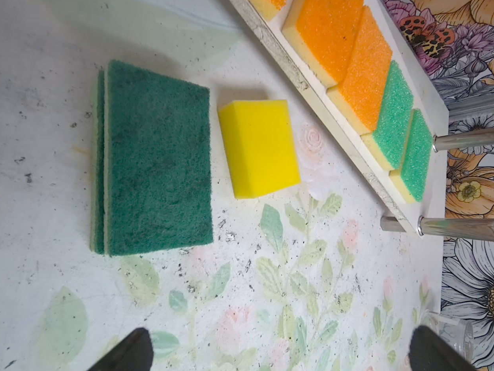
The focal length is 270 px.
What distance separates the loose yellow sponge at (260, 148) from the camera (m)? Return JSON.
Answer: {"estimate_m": 0.257}
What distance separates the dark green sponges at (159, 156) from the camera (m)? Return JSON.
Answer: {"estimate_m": 0.182}
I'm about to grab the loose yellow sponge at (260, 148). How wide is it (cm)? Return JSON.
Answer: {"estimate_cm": 7.3}
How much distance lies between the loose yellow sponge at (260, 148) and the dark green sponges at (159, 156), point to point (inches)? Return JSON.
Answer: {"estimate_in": 3.9}
